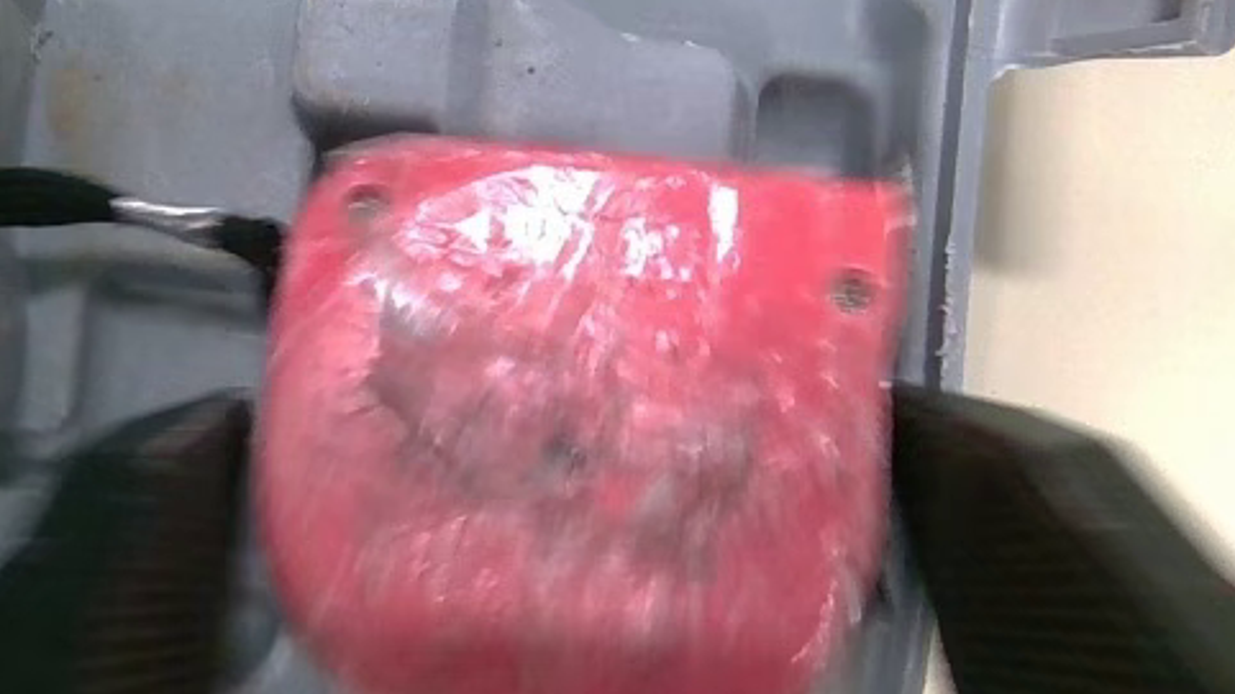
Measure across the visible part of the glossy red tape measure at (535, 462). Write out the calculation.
Real span ≈ 5.5 cm
Endpoints: (259, 436), (884, 495)
Span in pixels = √((884 - 259)² + (495 - 436)²) = 628 px
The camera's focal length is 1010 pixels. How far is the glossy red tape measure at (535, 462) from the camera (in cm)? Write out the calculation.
Distance = focal length × real span / span in pixels = 1010 × 5.5 / 628 = 8.8 cm
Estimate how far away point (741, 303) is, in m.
0.089
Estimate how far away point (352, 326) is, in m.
0.089
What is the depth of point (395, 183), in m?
0.091
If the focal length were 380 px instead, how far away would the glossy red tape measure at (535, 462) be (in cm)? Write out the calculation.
Distance = focal length × real span / span in pixels = 380 × 5.5 / 628 = 3.3 cm
